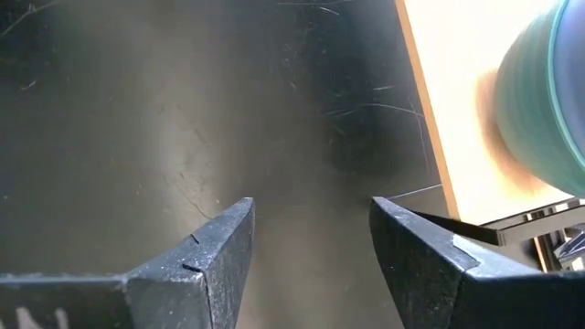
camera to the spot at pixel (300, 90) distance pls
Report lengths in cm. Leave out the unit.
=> 36.2
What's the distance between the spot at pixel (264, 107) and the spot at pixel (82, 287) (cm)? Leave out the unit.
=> 33.0
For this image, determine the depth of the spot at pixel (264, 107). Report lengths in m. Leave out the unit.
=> 0.354
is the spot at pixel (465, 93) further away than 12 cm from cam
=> Yes
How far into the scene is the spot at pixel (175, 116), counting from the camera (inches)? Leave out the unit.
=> 13.3
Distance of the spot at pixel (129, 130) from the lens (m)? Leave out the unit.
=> 0.329
